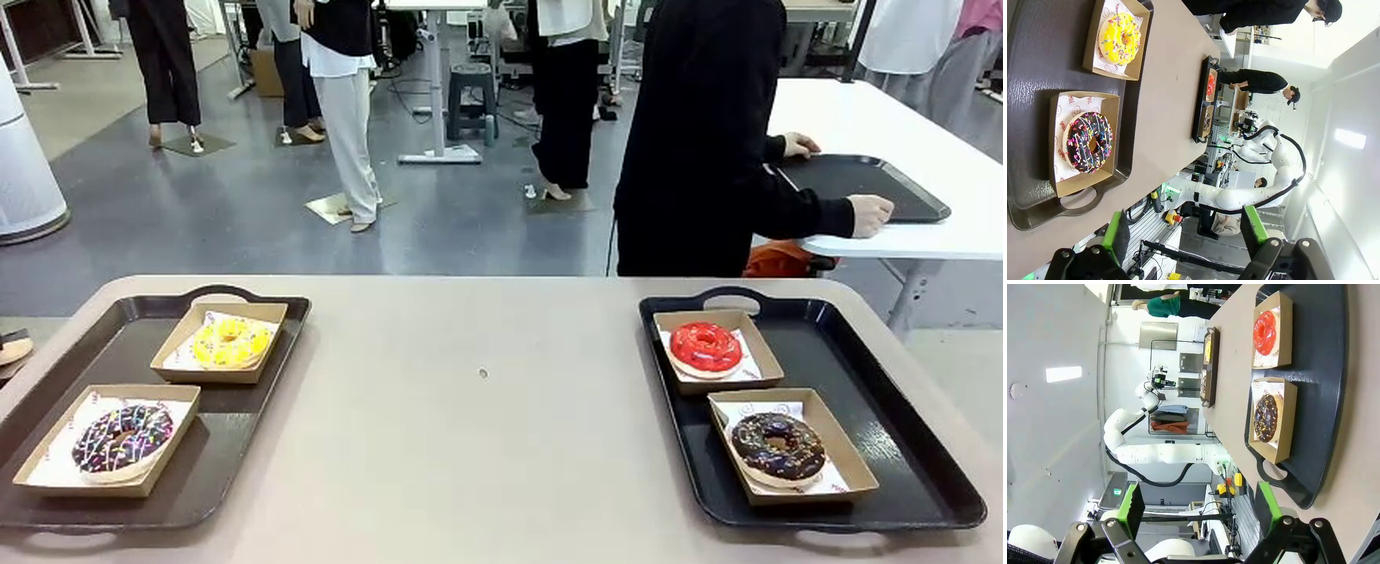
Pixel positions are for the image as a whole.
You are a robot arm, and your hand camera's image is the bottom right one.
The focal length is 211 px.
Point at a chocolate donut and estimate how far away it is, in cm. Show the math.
Pixel: (1266, 418)
Edge pixels: (1264, 442), (1270, 394)
Size in the image = √((1270 − 1264)² + (442 − 394)²) = 48 px
Physical size ≈ 8.7 cm
Distance = focal length × physical size / size in the image = 211 × 8.7 / 48 = 38.2 cm
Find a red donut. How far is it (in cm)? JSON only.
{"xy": [1265, 332], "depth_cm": 36.5}
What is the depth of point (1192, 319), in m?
4.135
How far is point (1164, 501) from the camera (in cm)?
487.2
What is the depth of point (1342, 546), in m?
0.198
